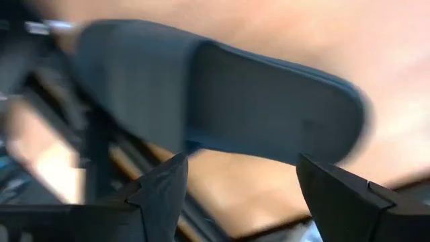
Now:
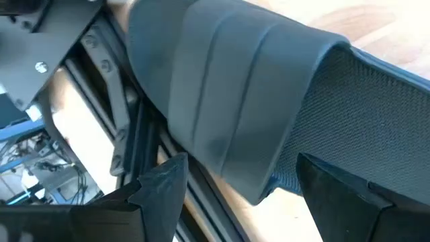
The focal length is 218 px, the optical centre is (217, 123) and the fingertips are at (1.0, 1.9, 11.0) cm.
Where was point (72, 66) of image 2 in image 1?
[29, 91]
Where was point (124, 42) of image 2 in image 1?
[72, 62]
